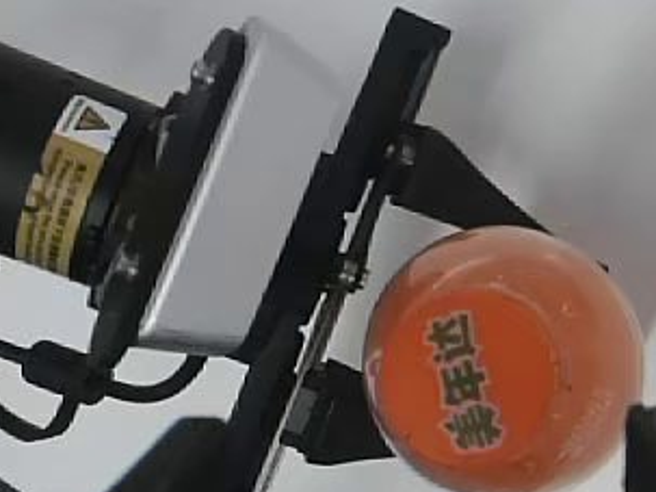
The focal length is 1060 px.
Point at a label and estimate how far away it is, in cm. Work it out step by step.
Position in the image: (89, 126)
Edge pixels: (36, 263), (97, 103)
Size in pixels = sqrt((97 - 36)^2 + (263 - 103)^2) = 171 px
Actual size ≈ 4.8 cm
Distance = focal length * actual size / size in pixels = 1060 * 4.8 / 171 = 29.8 cm
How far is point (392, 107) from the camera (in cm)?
31.8
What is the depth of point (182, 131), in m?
0.241
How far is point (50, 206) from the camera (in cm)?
29.0
